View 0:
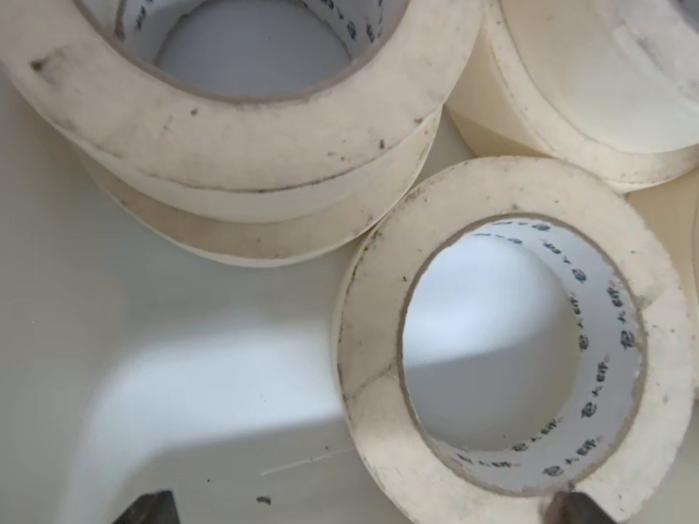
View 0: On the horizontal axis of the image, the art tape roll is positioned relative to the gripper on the right.
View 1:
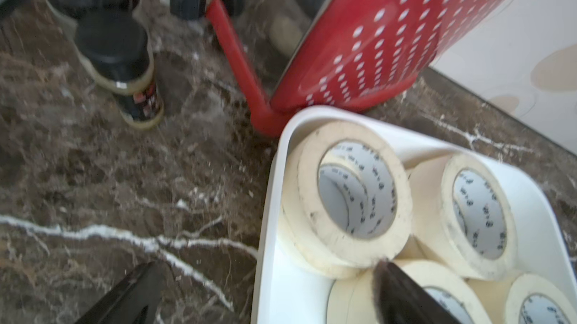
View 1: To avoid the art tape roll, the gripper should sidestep left.
